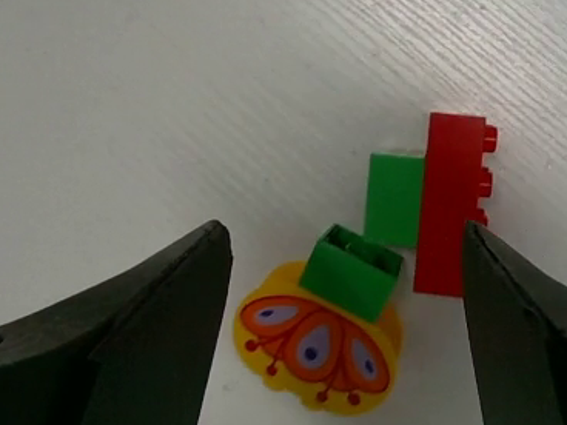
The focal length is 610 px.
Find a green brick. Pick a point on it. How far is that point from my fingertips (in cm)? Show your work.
Where the fingertips would meet: pixel (344, 234), depth ≈ 14.9 cm
Green brick: pixel (350, 273), depth ≈ 21.5 cm
Forward = object depth - fingertip depth = 21.5 - 14.9 = 6.6 cm
Right of the fingertips ≈ -0.1 cm
Down from the fingertips ≈ 2.1 cm
Straight-line distance = √(forward² + right² + down²) = √(6.6² + (-0.1)² + 2.1²) = 6.9 cm
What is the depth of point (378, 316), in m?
0.216
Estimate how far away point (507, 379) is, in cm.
10.0
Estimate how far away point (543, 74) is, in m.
0.230
